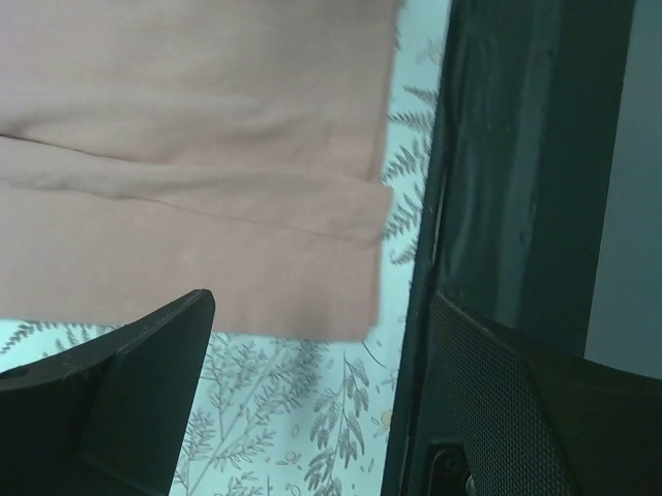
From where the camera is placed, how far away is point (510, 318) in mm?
278

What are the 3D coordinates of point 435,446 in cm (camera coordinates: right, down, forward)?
(7.7, 13.4, 27.6)

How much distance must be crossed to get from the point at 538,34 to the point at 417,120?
4.22 inches

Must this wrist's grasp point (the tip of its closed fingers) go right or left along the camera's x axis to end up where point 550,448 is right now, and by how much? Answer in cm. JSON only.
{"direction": "right", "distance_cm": 4.2}

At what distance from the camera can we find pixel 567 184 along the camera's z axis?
281 mm

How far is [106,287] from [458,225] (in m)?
0.22

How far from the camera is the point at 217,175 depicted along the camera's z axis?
0.24 meters

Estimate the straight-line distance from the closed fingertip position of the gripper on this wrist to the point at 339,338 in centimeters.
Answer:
11.3

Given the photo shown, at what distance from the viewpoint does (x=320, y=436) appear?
256mm

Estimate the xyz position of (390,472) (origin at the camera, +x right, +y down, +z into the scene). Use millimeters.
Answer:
(45, 147, 268)

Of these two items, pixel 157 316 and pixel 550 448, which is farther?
pixel 157 316

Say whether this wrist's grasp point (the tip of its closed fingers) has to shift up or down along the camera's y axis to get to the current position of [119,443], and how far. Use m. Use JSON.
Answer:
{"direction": "down", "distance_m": 0.023}

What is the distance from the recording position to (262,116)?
239 millimetres

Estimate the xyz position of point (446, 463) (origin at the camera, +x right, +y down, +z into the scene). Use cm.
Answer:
(8.4, 14.4, 27.3)

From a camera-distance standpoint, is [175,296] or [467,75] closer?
[175,296]

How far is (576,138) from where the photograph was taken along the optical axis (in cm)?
28.1

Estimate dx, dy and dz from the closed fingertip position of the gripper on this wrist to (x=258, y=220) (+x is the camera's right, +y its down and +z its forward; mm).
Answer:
(-37, -37, 93)

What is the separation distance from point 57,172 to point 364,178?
0.572 ft

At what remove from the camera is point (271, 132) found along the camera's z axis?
241 millimetres

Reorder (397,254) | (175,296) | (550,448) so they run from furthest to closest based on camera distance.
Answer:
(397,254) → (175,296) → (550,448)

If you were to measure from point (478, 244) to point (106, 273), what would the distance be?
23.1 cm

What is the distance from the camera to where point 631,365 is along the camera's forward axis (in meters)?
0.30

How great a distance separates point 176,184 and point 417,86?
0.16 meters

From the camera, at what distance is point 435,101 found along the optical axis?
0.851 feet

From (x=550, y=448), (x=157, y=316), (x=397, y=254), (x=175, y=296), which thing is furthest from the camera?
(x=397, y=254)

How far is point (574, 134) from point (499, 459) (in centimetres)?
26.5

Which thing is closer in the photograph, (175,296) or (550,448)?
(550,448)
